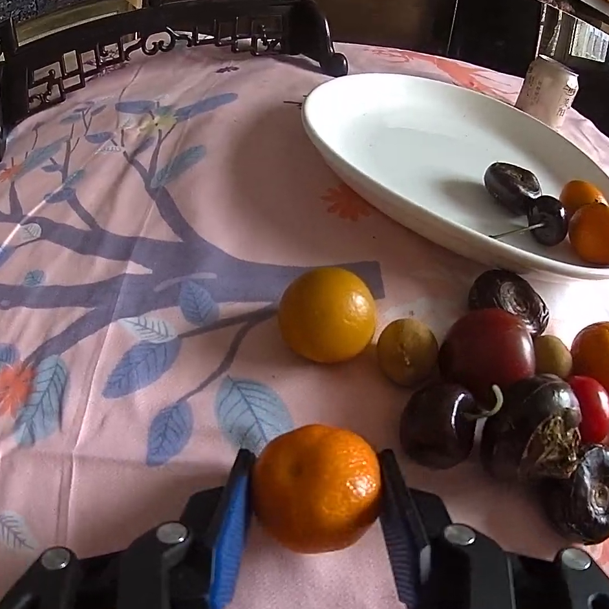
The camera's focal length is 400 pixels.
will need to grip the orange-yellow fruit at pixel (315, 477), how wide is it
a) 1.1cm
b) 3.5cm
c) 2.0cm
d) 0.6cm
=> b) 3.5cm
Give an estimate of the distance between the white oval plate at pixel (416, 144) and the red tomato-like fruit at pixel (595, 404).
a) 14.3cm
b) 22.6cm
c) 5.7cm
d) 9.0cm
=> b) 22.6cm
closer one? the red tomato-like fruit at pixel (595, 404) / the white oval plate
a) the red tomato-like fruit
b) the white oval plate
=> a) the red tomato-like fruit
